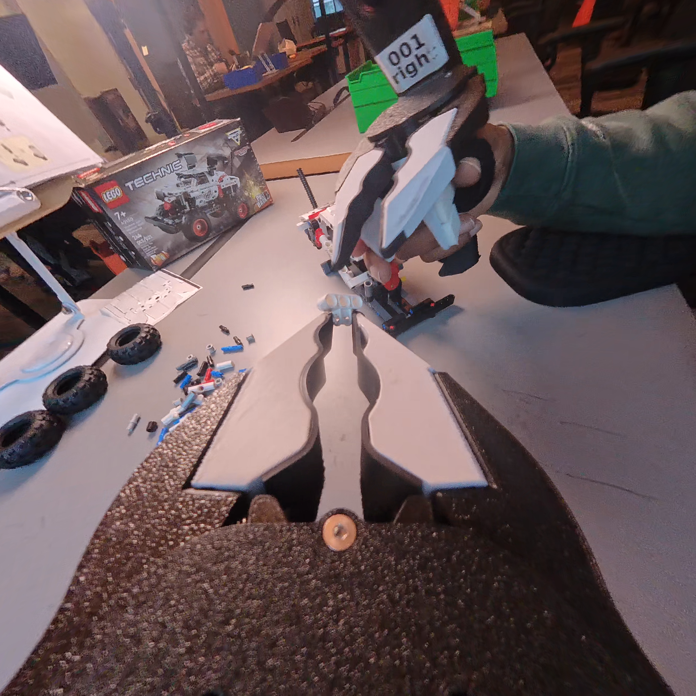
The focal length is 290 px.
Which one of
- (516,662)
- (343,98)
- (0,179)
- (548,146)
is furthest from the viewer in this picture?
(343,98)

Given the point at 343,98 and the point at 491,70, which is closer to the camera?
the point at 491,70

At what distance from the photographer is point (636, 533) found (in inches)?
6.35

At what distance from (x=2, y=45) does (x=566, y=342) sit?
213.8 centimetres

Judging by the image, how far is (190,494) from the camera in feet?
0.203

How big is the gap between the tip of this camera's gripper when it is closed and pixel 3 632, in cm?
30.2

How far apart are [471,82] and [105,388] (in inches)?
16.67

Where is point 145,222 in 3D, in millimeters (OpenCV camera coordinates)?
(-317, -198, 458)

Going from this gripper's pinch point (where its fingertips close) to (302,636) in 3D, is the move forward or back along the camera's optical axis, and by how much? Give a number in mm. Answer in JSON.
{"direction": "back", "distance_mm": 112}

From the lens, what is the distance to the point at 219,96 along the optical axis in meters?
2.515

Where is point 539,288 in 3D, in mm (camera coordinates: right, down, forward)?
(182, -57, 278)

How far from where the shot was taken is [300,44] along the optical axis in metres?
3.588

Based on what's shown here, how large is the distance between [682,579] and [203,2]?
446.5 centimetres

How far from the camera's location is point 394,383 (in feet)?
0.304

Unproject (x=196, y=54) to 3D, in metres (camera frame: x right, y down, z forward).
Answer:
(-1.368, -2.653, 2.640)

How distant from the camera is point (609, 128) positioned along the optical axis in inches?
9.50

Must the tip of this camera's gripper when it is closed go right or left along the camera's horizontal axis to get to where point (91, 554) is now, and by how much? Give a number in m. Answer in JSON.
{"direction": "left", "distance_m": 0.050}

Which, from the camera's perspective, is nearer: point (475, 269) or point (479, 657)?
point (479, 657)

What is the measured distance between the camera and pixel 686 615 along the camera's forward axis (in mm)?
139

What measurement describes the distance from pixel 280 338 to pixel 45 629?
0.265 metres

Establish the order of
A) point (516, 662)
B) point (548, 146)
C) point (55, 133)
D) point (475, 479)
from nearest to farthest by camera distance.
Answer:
point (516, 662)
point (475, 479)
point (548, 146)
point (55, 133)

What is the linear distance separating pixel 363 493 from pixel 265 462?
155 mm

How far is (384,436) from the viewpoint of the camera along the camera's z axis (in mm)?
75

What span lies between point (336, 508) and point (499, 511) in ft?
0.541

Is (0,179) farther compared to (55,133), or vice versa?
(55,133)

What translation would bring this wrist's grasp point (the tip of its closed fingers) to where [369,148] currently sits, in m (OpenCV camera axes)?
(0.015, -0.128, 0.056)

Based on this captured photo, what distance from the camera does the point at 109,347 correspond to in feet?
1.096
